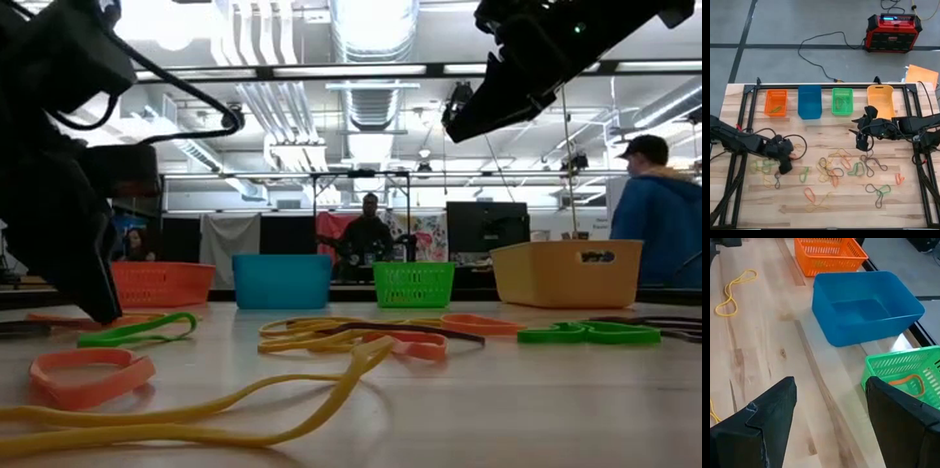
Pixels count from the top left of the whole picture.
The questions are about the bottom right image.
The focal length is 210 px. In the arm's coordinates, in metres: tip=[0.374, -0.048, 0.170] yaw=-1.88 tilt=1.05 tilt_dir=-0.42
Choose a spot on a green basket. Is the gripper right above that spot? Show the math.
Green basket: pixel (922, 380)
Going straight down, the gripper lands at: (794, 458)
Gap right in the image ≈ 0.214 m
Gap up in the image ≈ 0.131 m
Image right, in the arm's axes = (cos(yaw), sin(yaw)) = (cos(-1.88), sin(-1.88)) = (-0.304, -0.953)
Image up, in the arm's axes = (-sin(yaw), cos(yaw)) = (0.953, -0.304)
Move = gap right × image right + gap up × image up = 0.214 × (-0.304, -0.953) + 0.131 × (0.953, -0.304) = (0.060, -0.244) m
New position = tip + move = (0.374, -0.048) + (0.060, -0.244) = (0.434, -0.292) m
Distance to move = √(0.060² + (-0.244)²) = 0.251 m
Lined up (within 0.02 m)? 0.251 ≥ 0.02, so no
